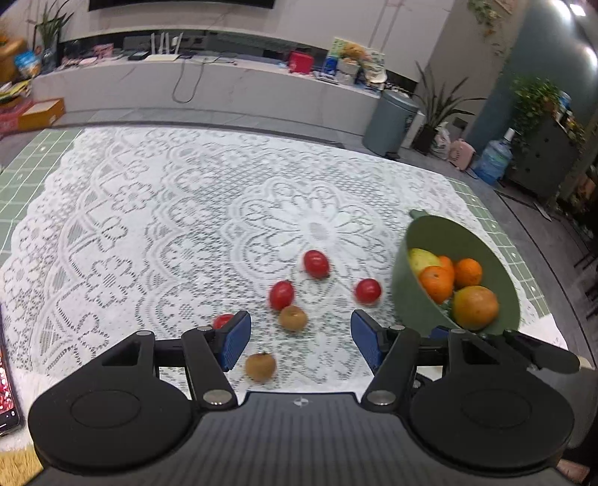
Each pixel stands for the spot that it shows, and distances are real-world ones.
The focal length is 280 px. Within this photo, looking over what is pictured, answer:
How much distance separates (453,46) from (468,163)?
99.7 centimetres

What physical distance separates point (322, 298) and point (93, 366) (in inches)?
10.66

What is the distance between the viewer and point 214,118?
1445 millimetres

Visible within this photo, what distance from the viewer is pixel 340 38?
1446mm

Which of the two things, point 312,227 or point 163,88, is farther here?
point 163,88

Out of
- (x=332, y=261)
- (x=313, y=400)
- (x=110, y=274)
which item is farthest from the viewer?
(x=332, y=261)

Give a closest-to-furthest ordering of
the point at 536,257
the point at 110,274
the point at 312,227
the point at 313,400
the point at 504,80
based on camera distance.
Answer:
1. the point at 313,400
2. the point at 110,274
3. the point at 312,227
4. the point at 536,257
5. the point at 504,80

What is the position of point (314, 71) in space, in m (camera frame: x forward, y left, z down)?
(1.593, -0.094, -1.194)

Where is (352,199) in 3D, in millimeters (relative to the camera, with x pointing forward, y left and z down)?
(466, -89, -85)

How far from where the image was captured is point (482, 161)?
2.057m

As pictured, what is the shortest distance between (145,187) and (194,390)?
1.235ft

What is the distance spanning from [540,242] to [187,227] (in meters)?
2.598

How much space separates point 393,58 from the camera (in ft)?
5.175

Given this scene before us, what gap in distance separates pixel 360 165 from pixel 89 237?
0.516 m

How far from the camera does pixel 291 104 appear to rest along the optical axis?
5.107 ft

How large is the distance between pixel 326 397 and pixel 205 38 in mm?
1965

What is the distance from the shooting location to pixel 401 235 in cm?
43.9

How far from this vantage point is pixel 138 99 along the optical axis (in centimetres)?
130.8

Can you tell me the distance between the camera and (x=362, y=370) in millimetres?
267

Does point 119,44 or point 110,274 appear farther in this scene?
point 119,44

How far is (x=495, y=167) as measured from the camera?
1984 millimetres

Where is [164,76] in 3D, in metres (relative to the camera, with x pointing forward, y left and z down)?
(1.250, 0.786, -1.005)

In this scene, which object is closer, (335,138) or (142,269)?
(142,269)
